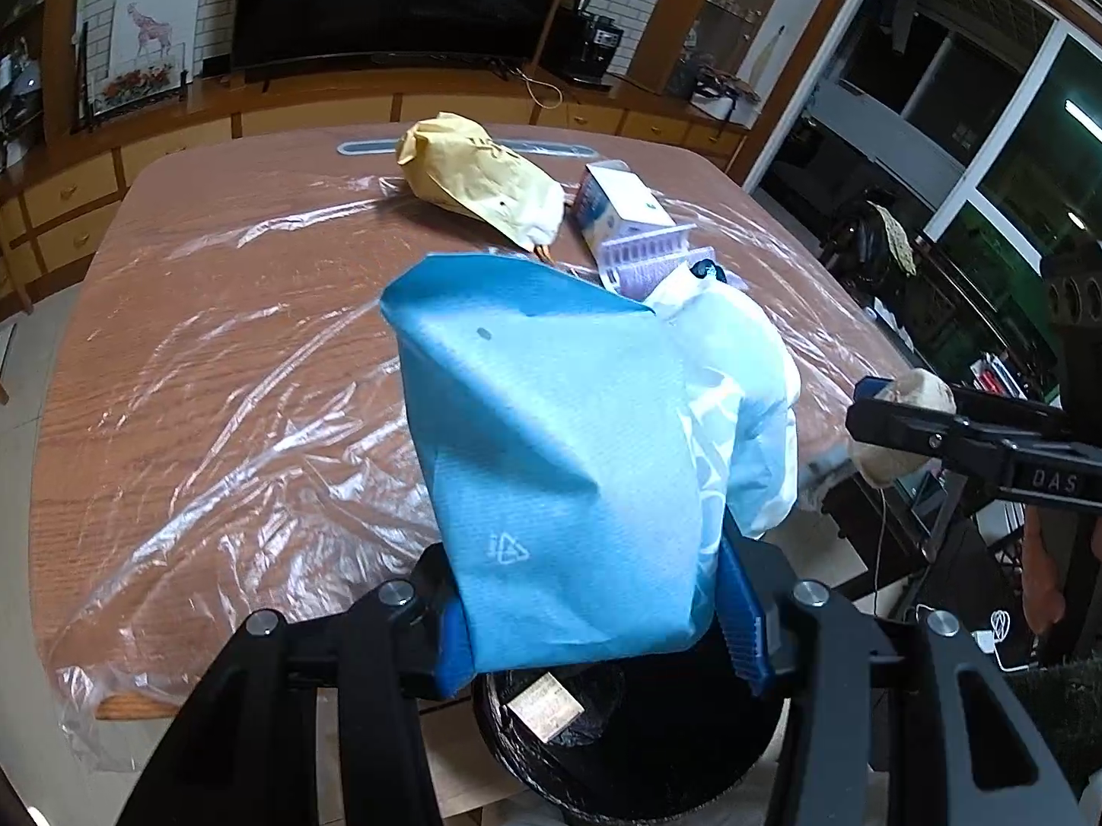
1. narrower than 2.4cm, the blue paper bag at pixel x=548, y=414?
Nope.
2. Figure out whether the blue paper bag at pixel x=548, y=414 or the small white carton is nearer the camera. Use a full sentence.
Of the small white carton and the blue paper bag at pixel x=548, y=414, nearest the camera position is the blue paper bag.
